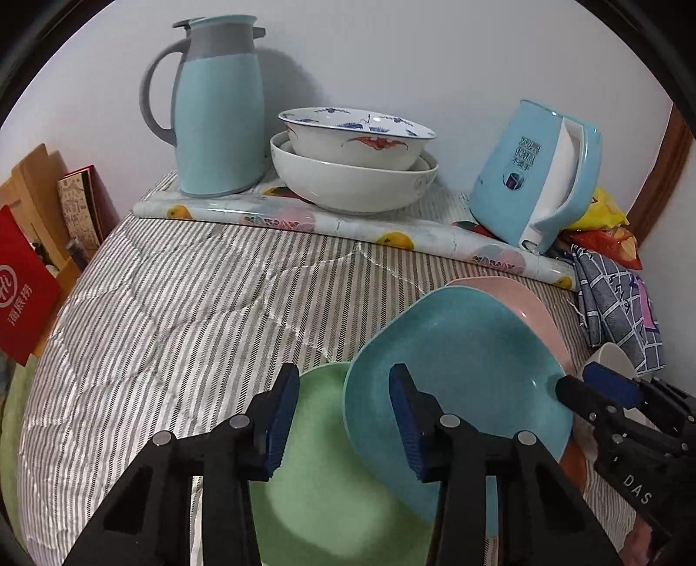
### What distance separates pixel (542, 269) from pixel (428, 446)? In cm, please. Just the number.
30.5

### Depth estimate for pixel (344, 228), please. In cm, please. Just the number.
26.0

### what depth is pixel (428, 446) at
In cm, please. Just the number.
7.1

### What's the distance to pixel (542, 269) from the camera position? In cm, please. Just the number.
26.3

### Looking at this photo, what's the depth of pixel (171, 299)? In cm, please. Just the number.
20.7

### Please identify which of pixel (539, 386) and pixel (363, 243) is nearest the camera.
pixel (539, 386)

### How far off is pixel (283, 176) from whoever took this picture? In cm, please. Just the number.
24.7

